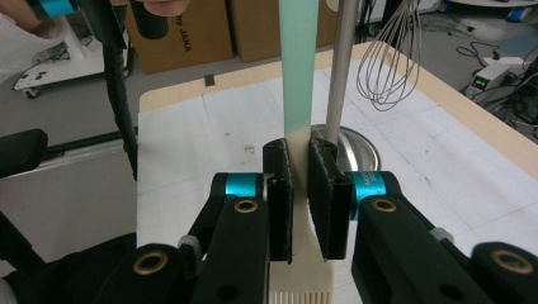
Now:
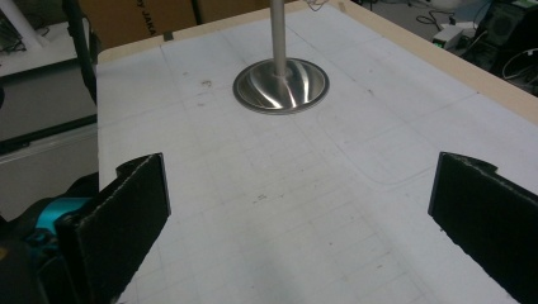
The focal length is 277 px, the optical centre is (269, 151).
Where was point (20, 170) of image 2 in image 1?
[54, 180]
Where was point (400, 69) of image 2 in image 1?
[459, 152]
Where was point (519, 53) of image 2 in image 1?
out of view
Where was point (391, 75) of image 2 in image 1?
[449, 159]
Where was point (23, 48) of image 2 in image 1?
[67, 57]
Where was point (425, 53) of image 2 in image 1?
[486, 131]
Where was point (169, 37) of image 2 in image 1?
[210, 82]
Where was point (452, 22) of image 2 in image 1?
[496, 56]
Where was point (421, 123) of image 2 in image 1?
[488, 232]
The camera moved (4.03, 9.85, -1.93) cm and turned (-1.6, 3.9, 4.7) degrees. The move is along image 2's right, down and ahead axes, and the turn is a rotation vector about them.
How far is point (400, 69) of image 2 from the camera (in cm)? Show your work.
Match in image 1: (459, 152)
Lens distortion: small
Without the rotation = (459, 152) rotated by (1.6, -3.9, -4.7) degrees = (432, 130)
Disparity in y = 130 - 69 = 61 px
Pixels from centre = 130 - 151 = -21 px
Depth = (focal length × move down - pixels from centre × move ahead) / disparity = (277 × 9.85 - (-21) × (-1.93)) / 61 = (2728.45 - 40.53) / 61 = 2687.92 / 61 = 44.1 cm
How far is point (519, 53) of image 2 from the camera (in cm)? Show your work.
Match in image 1: out of view, so can't triangulate
Estimated depth ≈ 128.2 cm
